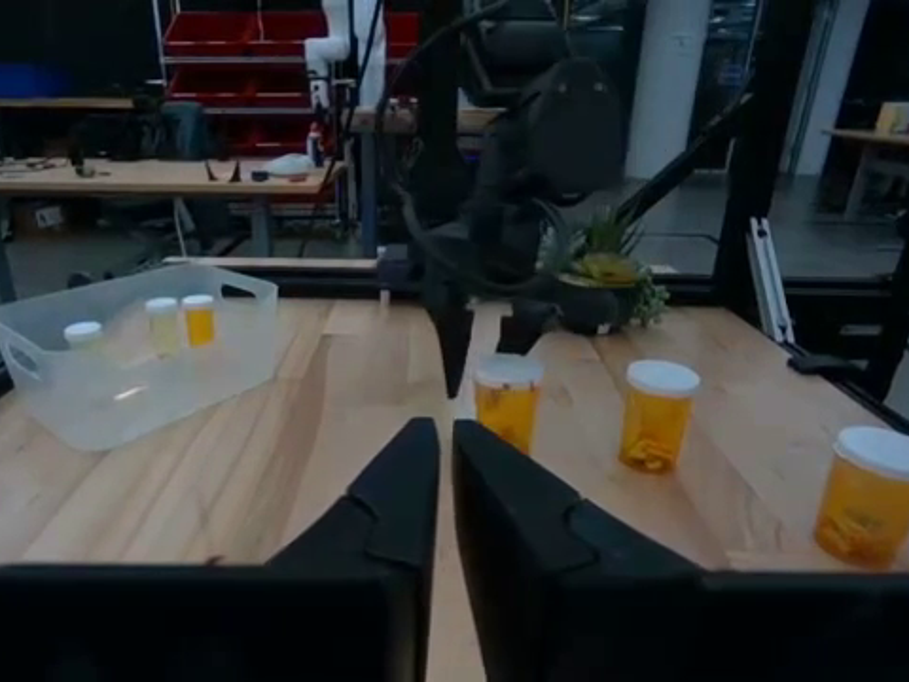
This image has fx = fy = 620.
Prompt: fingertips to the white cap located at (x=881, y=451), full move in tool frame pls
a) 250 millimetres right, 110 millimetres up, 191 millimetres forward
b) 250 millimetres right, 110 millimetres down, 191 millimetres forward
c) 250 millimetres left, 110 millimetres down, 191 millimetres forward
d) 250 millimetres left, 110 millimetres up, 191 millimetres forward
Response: b

